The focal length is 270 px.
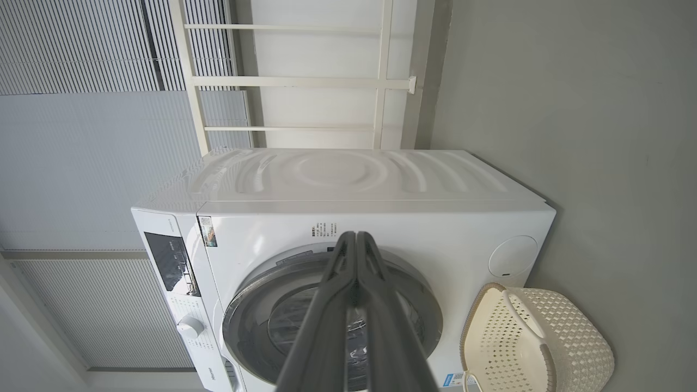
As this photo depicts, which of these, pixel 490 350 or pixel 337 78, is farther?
pixel 337 78

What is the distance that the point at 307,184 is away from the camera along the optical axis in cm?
55.9

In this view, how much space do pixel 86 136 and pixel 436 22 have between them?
167.2cm

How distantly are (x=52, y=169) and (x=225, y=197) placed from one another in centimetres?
152.4

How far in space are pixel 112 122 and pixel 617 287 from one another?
181.1cm

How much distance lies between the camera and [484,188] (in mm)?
550

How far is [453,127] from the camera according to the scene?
0.954 meters

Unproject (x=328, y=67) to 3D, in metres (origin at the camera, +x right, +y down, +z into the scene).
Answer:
(-0.080, -0.535, 1.114)

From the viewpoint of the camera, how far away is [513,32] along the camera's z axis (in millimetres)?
638

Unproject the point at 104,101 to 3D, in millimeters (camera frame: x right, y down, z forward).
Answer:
(-1123, -431, 1186)

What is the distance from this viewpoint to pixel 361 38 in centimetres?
107.3

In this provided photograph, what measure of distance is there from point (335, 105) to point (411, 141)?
1.179 feet

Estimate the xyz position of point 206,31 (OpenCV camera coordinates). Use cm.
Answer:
(-57.2, -66.3, 105.7)

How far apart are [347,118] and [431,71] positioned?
1.283 feet

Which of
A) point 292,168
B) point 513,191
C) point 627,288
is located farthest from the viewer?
point 292,168

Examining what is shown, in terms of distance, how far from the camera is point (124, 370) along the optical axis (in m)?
2.020

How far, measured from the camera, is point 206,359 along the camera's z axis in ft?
2.063

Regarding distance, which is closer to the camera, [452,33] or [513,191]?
[513,191]

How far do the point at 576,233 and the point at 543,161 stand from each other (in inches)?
6.25

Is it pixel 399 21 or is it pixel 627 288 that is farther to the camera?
pixel 399 21

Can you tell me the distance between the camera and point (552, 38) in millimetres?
513

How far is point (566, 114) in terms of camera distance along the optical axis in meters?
0.489

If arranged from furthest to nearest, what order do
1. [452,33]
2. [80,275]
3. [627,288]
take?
[80,275], [452,33], [627,288]
